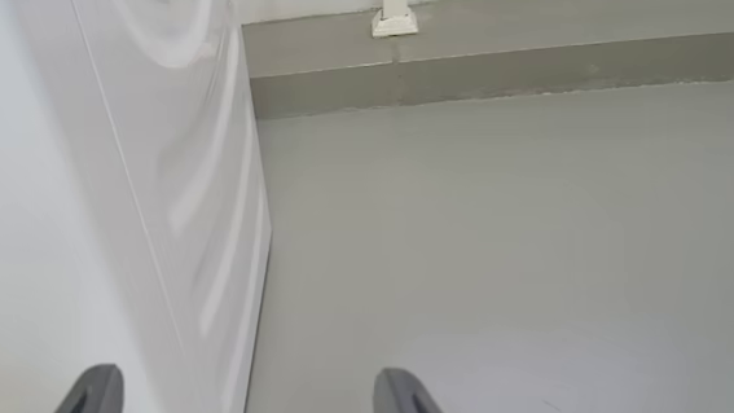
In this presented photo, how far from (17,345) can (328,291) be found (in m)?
0.41

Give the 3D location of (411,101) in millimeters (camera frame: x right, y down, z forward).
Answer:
(61, -150, 993)

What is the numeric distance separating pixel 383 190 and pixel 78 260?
592 mm

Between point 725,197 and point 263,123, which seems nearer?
point 725,197

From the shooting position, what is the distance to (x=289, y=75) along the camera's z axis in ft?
3.15

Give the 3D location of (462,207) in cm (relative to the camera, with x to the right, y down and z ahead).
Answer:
(11.0, 0.5, 80.1)

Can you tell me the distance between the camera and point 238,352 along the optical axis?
0.53m

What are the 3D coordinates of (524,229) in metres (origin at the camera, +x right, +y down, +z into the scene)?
(0.171, 0.029, 0.756)

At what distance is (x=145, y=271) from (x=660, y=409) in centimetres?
44.0

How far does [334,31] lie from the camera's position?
106.7 centimetres

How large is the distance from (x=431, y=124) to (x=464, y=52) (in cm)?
10.7

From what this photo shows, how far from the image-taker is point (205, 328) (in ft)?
1.41

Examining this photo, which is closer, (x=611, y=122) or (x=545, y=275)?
(x=545, y=275)

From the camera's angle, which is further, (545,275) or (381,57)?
(381,57)

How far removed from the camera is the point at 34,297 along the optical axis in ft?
0.94

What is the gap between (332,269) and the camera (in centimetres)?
72.2

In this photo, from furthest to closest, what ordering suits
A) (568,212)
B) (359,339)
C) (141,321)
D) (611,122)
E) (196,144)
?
(611,122) → (568,212) → (359,339) → (196,144) → (141,321)

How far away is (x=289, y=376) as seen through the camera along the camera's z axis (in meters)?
0.60

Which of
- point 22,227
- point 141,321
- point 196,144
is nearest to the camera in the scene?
point 22,227

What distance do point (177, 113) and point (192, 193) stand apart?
54 millimetres

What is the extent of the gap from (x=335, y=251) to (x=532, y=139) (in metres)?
0.33

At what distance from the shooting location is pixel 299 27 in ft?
3.58

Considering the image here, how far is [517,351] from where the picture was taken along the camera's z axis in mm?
611
